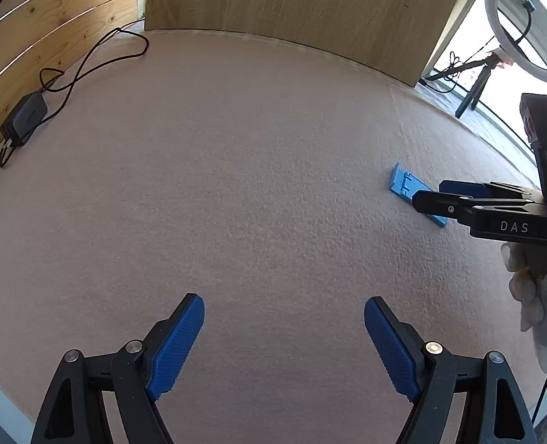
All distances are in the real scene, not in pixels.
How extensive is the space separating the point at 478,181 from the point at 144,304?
431mm

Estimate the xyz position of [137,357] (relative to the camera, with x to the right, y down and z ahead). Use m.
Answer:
(-0.047, 0.045, 0.063)

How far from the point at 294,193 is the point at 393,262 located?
9.9 cm

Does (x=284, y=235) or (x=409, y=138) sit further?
(x=409, y=138)

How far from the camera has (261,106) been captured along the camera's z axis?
236 mm

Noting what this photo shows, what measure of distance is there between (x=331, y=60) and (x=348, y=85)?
82mm

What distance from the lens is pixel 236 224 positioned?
17.0cm

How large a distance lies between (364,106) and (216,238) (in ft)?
0.83

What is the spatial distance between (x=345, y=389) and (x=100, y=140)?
297 millimetres

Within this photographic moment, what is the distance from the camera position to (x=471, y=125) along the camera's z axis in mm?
378

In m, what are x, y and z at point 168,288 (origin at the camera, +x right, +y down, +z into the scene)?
(-0.068, 0.042, 0.142)

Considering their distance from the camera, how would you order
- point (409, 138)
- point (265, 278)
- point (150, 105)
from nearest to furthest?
point (265, 278), point (150, 105), point (409, 138)

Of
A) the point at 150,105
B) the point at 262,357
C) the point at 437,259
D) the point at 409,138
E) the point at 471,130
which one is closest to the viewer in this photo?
the point at 262,357

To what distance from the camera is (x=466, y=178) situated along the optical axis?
26.1 centimetres

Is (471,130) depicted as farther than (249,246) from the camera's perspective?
Yes

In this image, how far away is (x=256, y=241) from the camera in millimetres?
167

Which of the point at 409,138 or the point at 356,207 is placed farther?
the point at 409,138

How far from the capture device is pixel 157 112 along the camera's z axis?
0.690 ft

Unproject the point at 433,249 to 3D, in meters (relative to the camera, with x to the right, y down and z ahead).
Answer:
(0.150, 0.025, 0.192)

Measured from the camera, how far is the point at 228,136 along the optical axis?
0.21m

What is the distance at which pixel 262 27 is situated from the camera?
32.9 centimetres

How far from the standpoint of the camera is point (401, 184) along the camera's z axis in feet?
0.71

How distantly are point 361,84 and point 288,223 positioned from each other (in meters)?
0.28
